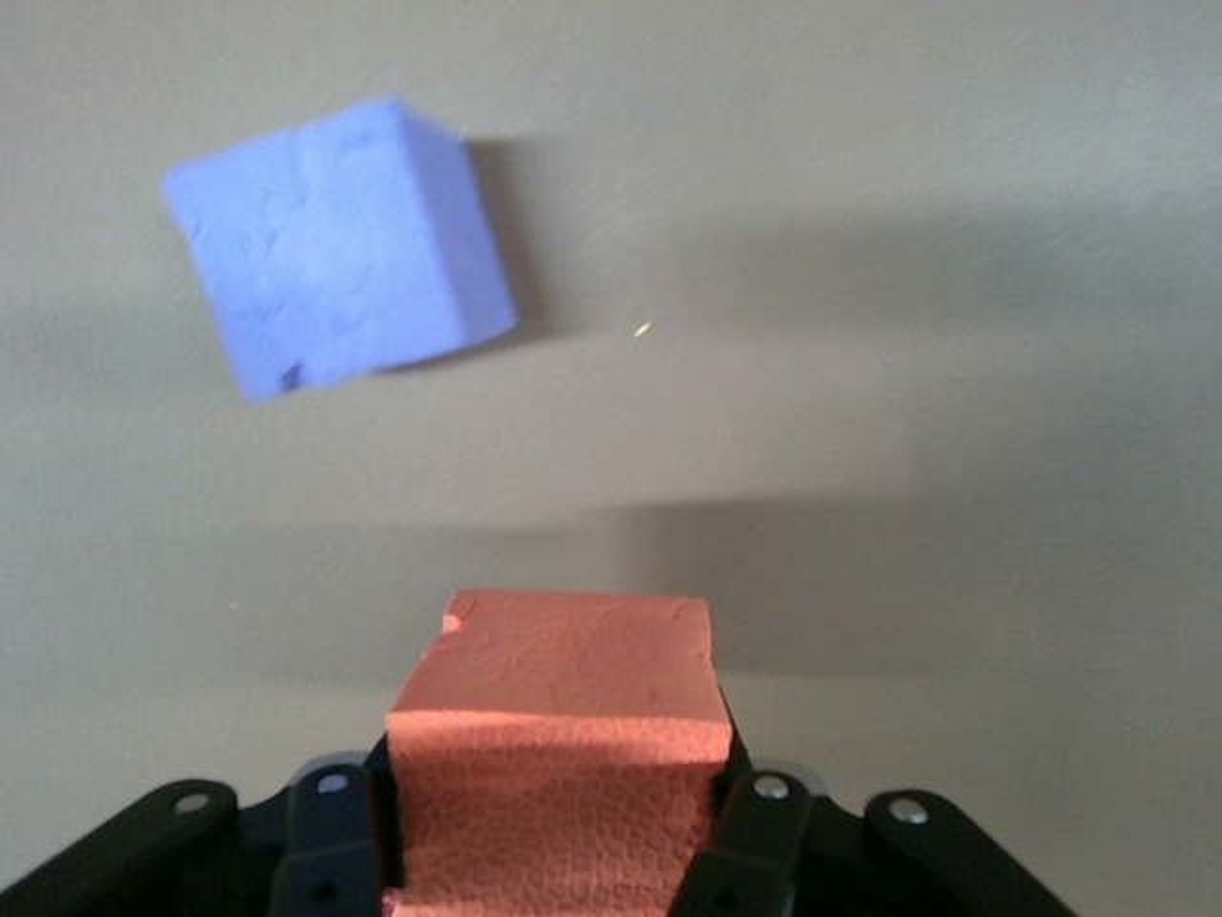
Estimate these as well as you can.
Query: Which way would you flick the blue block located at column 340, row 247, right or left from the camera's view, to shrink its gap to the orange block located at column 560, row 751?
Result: right
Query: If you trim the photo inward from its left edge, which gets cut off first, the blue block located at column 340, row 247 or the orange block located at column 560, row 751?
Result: the blue block
